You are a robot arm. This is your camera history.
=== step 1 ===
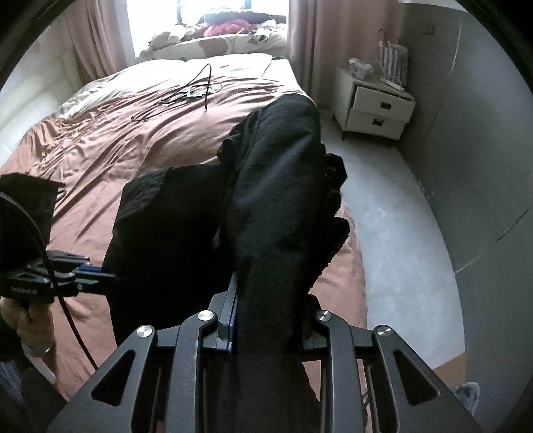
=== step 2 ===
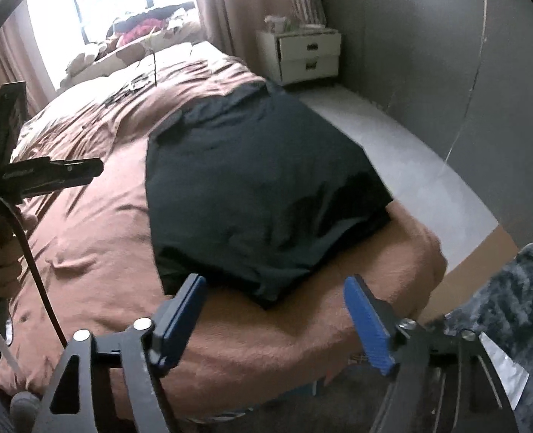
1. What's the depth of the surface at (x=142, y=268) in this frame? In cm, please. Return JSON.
{"estimate_cm": 24.5}
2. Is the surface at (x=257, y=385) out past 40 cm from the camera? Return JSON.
{"estimate": false}
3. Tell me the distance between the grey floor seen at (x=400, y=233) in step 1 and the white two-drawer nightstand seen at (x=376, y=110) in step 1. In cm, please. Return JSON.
{"estimate_cm": 84.6}
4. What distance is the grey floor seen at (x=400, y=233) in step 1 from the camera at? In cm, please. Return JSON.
{"estimate_cm": 94.5}
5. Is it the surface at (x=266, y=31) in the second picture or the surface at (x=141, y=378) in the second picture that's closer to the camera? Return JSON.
{"estimate": "surface at (x=141, y=378) in the second picture"}
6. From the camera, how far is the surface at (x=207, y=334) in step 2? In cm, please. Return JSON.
{"estimate_cm": 19.8}
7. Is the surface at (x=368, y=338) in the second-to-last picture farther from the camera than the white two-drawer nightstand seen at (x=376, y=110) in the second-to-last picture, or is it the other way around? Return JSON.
{"estimate": "white two-drawer nightstand seen at (x=376, y=110) in the second-to-last picture"}
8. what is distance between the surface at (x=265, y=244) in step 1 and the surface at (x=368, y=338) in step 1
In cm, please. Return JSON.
{"estimate_cm": 5.8}
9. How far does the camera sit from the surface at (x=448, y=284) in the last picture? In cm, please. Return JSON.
{"estimate_cm": 46.7}
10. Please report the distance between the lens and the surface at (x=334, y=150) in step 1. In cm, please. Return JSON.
{"estimate_cm": 126.6}
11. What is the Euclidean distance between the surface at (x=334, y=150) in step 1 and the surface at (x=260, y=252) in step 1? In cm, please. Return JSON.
{"estimate_cm": 135.8}
